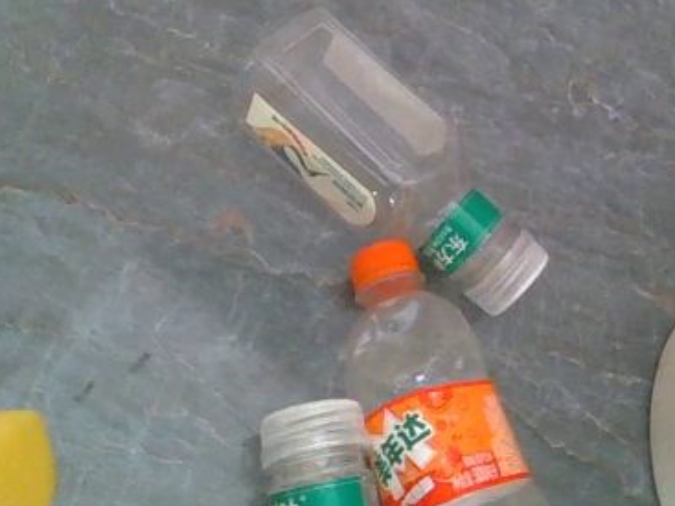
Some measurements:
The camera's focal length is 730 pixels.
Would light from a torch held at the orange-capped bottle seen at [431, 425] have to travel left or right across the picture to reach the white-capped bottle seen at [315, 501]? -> left
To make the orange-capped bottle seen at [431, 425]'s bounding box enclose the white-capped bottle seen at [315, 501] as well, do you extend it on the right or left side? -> left
